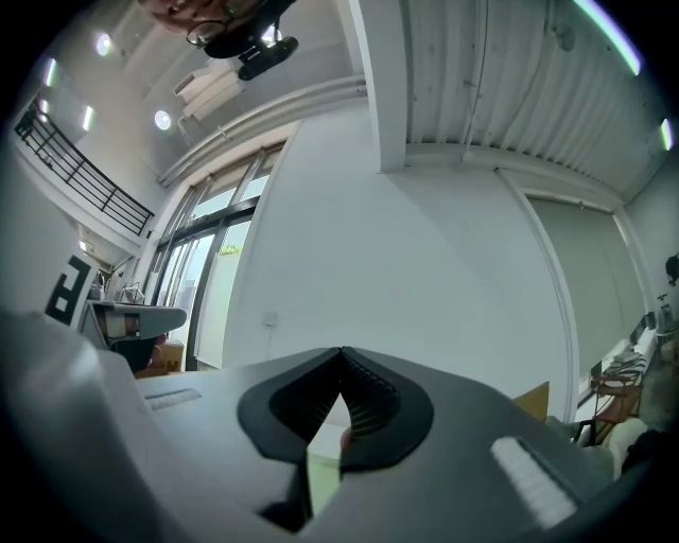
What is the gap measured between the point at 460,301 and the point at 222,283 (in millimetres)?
2121

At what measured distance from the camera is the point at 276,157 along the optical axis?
2570 mm

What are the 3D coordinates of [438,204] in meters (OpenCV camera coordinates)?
(0.662, -0.445, 0.950)

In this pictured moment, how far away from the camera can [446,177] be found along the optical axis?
102.7cm

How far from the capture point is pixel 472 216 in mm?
864

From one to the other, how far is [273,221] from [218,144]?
3.602 m

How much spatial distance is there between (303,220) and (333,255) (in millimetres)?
396

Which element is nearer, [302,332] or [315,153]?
[302,332]

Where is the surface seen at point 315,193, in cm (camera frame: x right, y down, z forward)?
(-20.9, -62.0, 122.8)

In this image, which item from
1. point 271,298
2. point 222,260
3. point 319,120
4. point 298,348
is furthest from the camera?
point 319,120

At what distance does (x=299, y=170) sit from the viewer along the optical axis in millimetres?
1434

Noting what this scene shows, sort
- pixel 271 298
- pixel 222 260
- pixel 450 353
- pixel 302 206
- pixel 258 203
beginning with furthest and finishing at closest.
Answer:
1. pixel 222 260
2. pixel 258 203
3. pixel 302 206
4. pixel 271 298
5. pixel 450 353

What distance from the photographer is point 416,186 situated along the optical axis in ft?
3.424

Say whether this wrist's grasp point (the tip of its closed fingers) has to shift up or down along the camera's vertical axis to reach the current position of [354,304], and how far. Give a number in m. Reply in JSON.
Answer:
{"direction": "down", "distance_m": 0.135}

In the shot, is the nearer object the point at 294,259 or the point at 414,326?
the point at 414,326

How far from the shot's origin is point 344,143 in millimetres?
1473

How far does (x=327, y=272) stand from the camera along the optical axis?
37.04 inches

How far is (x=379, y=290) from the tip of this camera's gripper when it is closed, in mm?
760

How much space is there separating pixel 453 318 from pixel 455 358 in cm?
19.9

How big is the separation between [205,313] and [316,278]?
1.565m

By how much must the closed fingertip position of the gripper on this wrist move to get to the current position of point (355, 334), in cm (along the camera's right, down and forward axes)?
(8.1, 27.7, 67.0)

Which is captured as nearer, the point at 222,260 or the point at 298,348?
the point at 298,348

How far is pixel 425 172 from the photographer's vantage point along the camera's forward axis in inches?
42.56

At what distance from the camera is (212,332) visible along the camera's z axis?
1.354 m

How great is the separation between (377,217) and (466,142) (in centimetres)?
117.3

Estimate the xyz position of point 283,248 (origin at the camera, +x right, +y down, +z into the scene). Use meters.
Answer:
(-0.403, -0.146, 1.082)

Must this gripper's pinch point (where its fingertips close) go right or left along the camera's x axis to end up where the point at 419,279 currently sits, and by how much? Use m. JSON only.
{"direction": "right", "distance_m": 0.424}
